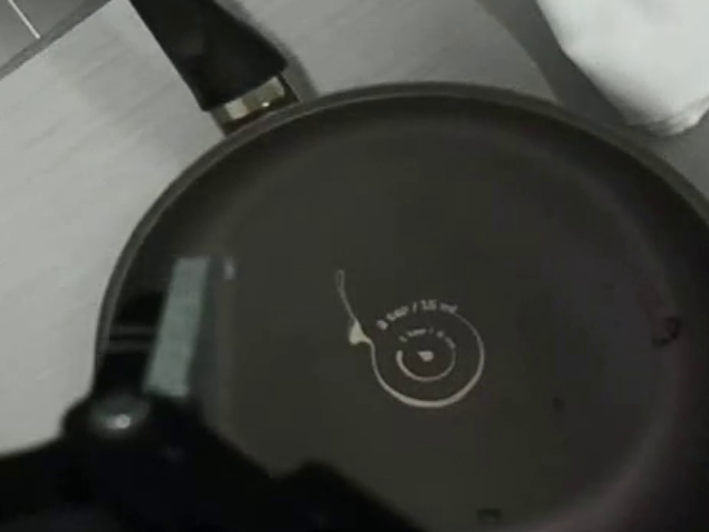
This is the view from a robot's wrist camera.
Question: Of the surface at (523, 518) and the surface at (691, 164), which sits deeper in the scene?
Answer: surface at (523, 518)

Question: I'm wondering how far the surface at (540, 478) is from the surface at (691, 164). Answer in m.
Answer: 0.187

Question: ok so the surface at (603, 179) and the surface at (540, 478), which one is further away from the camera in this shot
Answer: surface at (540, 478)

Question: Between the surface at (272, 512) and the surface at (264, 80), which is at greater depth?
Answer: surface at (264, 80)

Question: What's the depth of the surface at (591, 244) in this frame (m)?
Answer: 0.549

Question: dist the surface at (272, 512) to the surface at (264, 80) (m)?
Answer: 0.404

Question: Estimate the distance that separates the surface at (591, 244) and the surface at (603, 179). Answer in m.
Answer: 0.037

